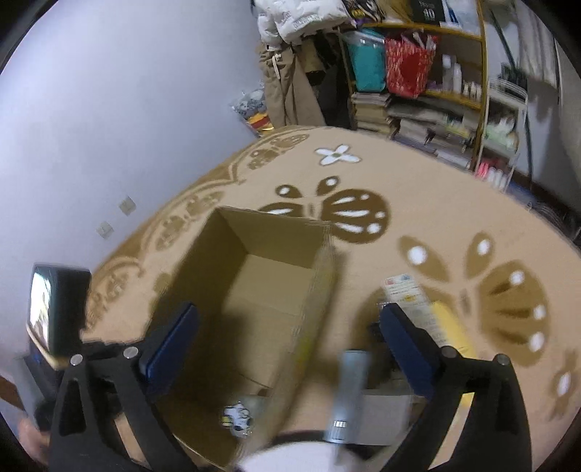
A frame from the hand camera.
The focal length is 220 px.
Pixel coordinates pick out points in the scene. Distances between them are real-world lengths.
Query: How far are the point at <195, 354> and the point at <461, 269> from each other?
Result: About 37.5 cm apart.
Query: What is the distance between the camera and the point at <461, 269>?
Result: Maybe 23.6 cm.
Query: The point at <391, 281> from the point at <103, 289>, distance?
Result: Just about 60.0 cm.
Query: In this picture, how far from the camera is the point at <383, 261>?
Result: It's 27.9 cm away.
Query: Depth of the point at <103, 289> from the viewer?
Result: About 39.6 cm.
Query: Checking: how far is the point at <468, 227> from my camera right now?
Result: Its depth is about 26.6 cm.
